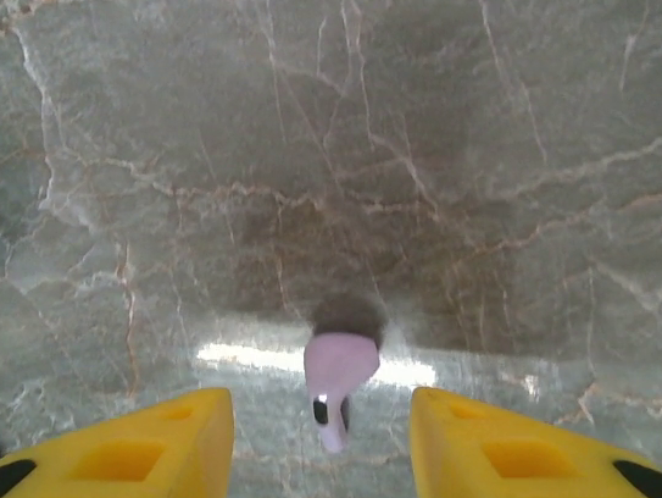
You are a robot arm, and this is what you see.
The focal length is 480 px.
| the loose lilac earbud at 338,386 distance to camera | 100 millimeters |
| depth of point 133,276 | 113 millimeters |
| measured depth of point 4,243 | 114 millimeters |
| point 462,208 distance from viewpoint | 97 millimeters |
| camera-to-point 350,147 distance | 96 millimeters |
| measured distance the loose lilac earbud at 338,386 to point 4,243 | 88 millimeters |
